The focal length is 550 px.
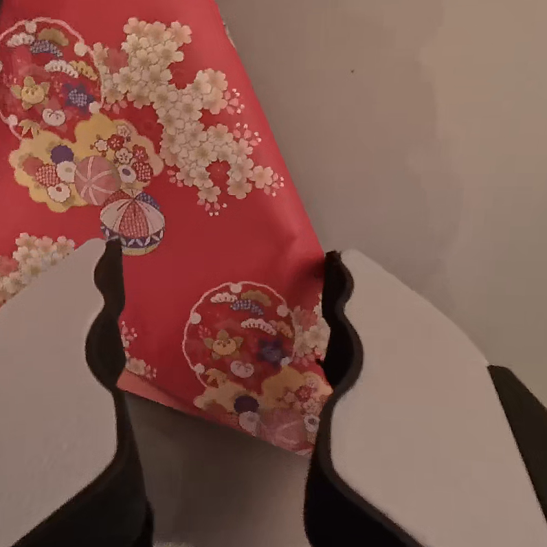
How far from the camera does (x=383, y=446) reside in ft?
0.253

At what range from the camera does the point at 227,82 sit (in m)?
0.136

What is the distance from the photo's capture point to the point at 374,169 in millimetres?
158

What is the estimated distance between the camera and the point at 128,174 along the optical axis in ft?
0.463

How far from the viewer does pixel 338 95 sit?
0.155 m

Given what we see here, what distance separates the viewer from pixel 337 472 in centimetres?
7.2

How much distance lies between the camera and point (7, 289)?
0.140 m
